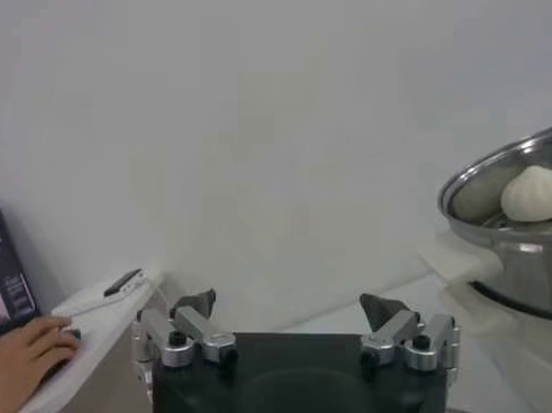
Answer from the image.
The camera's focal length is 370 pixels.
In this photo, does the spot at pixel (146,235) lie less than 1.1 m from the point the shot was taken from? Answer: Yes.
Give the depth of the spot at pixel (145,217) relative to the camera. Answer: Approx. 0.699 m.
Say the depth of the spot at pixel (360,111). Answer: Approx. 0.614 m.
